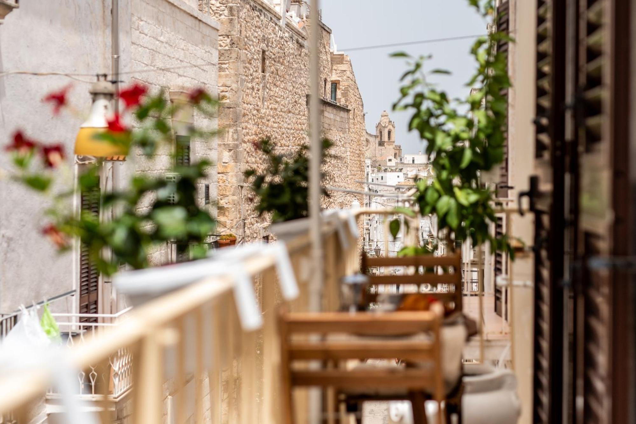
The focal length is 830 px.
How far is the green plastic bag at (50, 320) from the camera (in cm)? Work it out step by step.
Edge pixels: (43, 304), (60, 340)
Actual size ≈ 32.5 cm
Size in pixels = √((60 - 43)² + (340 - 304)²) = 40 px
Depth = focal length · actual size / size in pixels = 830 · 32.5 / 40 = 674.4 cm
